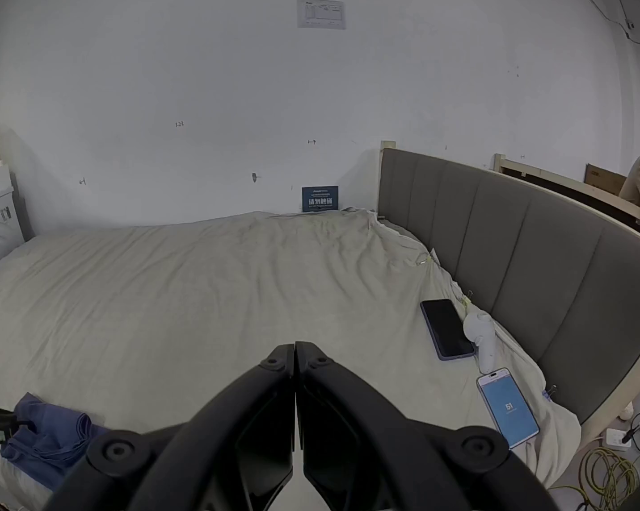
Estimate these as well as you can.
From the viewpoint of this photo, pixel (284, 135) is 1057mm away.
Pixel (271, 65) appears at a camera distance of 895mm.
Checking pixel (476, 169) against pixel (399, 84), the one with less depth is pixel (476, 169).
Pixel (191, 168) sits 1037mm from the camera.
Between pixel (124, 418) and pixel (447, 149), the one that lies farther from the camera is pixel (447, 149).
